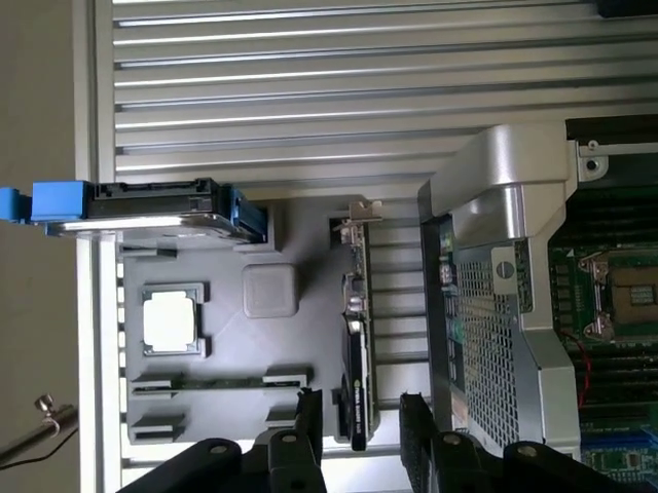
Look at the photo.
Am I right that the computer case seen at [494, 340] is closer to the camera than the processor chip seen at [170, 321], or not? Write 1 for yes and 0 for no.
1
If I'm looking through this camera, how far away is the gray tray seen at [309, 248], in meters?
That's 0.356m.
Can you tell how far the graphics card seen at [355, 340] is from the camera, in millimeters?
The camera is 274mm from the graphics card seen at [355, 340].
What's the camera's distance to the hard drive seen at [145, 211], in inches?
That's 8.2in.
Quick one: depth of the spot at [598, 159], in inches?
Maybe 7.6in.
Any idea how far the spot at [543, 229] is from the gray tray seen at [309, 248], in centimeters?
roughly 19.8cm
